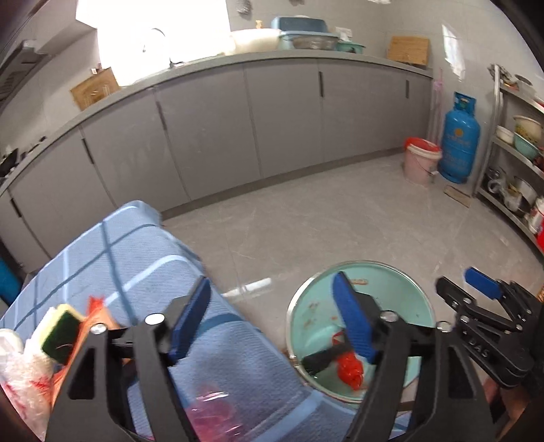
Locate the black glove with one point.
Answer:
(321, 360)

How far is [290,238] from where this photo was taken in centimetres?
91.8

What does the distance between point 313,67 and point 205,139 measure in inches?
26.91

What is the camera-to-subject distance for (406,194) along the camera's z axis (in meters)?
1.052

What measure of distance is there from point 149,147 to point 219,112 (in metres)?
0.376

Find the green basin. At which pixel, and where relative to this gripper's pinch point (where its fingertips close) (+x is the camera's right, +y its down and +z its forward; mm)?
[413,296], offset (228, 81, 129)

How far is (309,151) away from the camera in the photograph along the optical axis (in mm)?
1168

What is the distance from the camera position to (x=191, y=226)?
1.066 meters

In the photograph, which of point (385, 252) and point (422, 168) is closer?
point (385, 252)

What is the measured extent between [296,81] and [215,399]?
1.164 metres

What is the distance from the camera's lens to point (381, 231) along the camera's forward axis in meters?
0.876

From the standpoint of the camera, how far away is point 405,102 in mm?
1144

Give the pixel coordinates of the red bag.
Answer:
(350, 369)

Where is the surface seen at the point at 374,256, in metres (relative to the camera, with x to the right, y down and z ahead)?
(0.431, 0.136, 0.777)

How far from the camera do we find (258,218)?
3.435 ft

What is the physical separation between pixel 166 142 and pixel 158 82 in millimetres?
299

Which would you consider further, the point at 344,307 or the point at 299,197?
the point at 299,197

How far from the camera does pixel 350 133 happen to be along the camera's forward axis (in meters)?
1.175

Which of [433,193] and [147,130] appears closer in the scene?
[147,130]

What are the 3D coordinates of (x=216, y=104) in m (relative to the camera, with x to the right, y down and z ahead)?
(-0.247, -0.552, 0.843)
